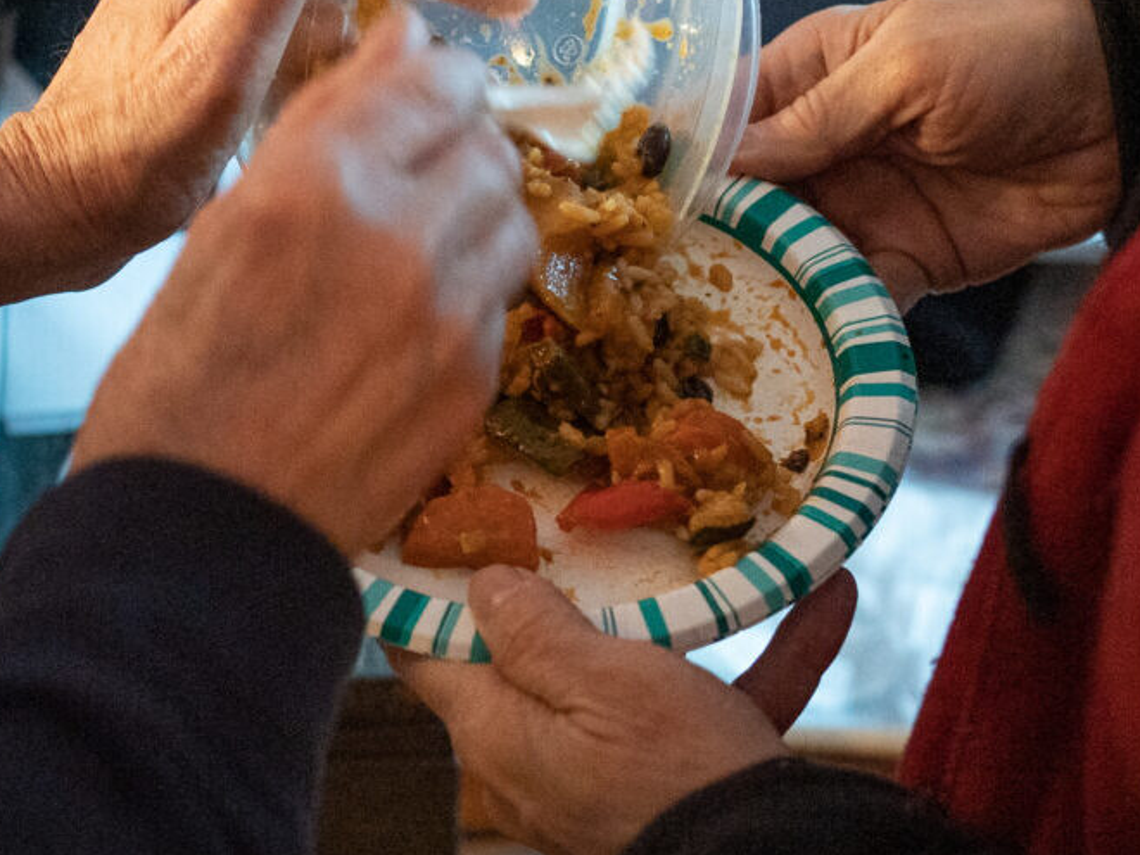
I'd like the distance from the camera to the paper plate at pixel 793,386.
0.833 m.
